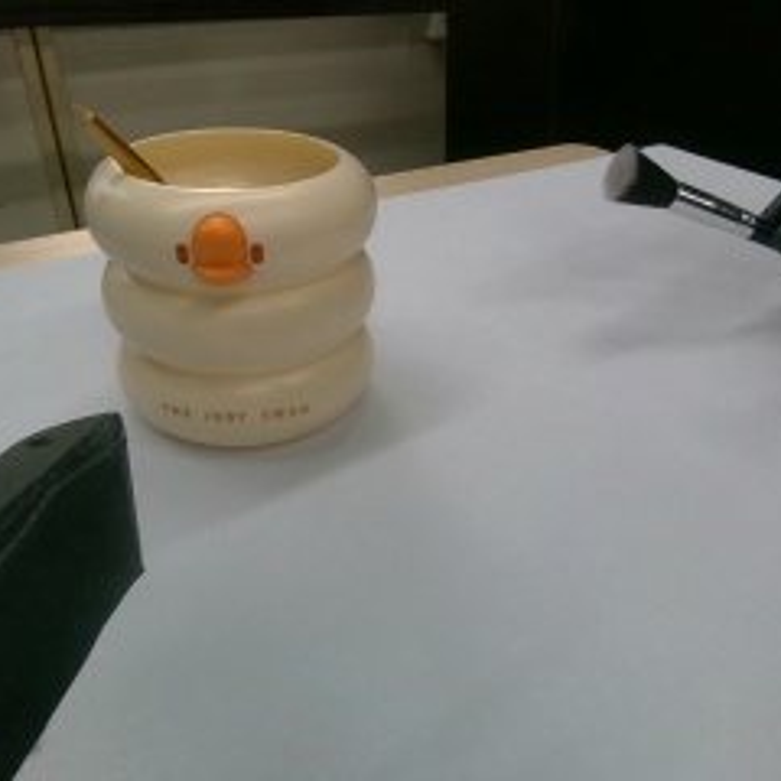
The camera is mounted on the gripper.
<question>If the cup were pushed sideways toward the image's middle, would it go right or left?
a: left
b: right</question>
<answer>b</answer>
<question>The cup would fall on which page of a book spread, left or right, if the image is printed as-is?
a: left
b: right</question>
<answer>a</answer>
